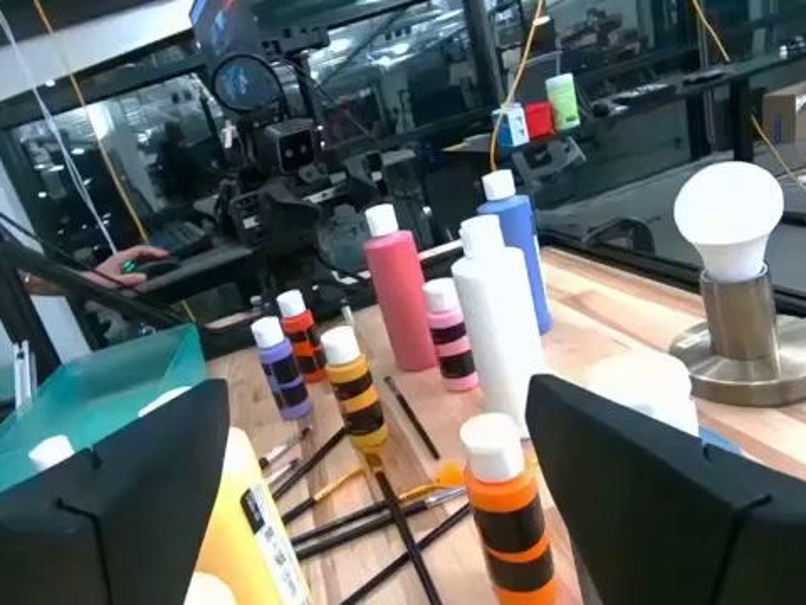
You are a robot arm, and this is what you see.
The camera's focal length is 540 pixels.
Input: With one ping from a sonar on the camera, would it pick up the echo off the orange bottle at [499, 473] before the one off the blue bottle at [521, 212]?
Output: yes
Input: Lowering the maximum range of a depth filter until one of the orange bottle at [499, 473] or the blue bottle at [521, 212] is dropped, which goes first?
Output: the blue bottle
